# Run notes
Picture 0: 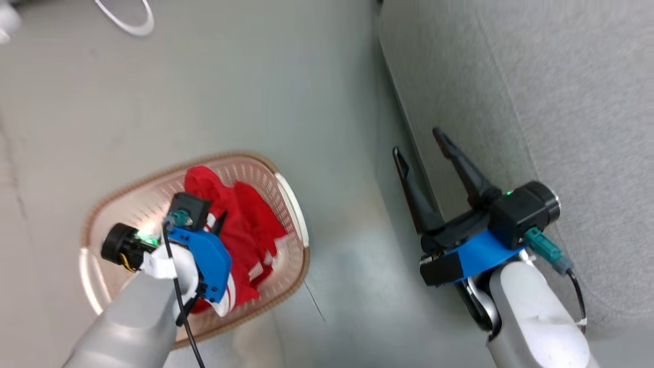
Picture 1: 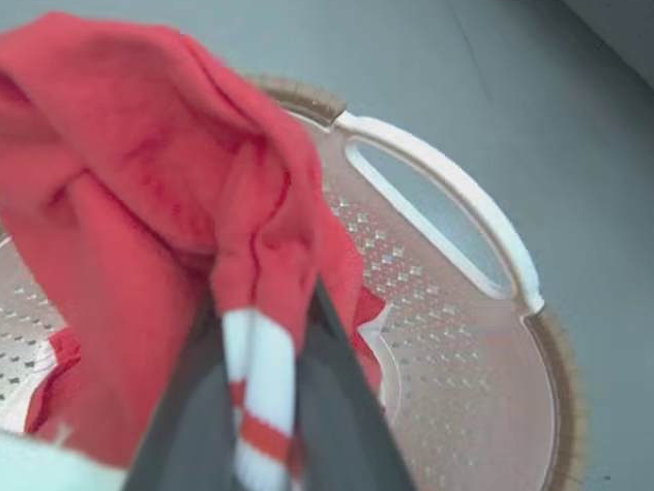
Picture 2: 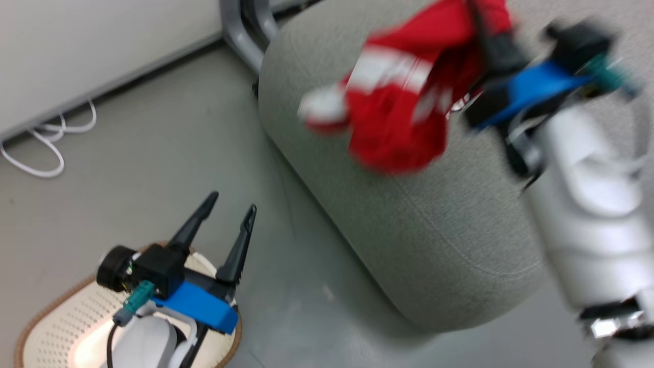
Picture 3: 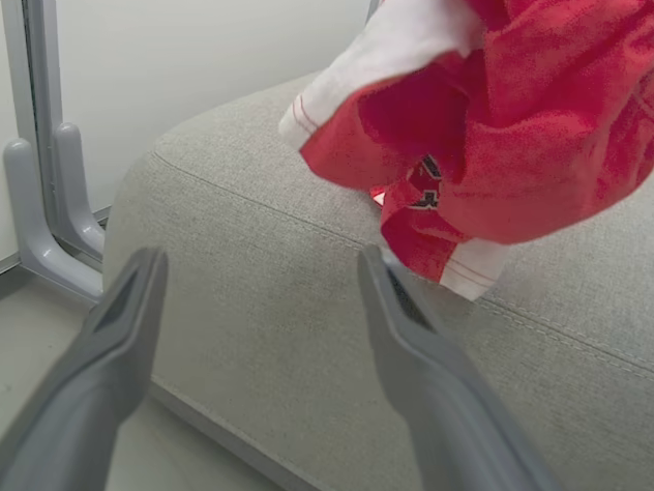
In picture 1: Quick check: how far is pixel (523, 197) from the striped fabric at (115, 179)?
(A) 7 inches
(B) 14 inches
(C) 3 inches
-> B
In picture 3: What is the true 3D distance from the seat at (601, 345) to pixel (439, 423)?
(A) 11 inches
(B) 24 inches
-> A
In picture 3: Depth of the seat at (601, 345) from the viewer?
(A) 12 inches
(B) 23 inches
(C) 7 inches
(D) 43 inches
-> A
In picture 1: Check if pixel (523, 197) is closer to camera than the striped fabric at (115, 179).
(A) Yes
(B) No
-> B
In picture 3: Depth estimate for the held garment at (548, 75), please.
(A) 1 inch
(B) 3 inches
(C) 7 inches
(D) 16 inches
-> C
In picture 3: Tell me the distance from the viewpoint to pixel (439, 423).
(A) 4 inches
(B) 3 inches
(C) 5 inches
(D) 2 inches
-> B
